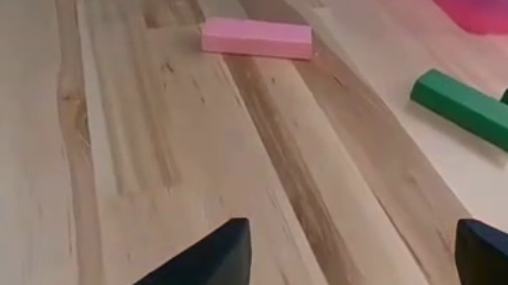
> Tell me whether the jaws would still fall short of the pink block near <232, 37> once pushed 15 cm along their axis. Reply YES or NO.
YES
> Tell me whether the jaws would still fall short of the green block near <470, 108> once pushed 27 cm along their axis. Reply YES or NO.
NO
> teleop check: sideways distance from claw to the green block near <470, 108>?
8 cm to the right, roughly.
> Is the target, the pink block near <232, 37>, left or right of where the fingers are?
My answer: left.
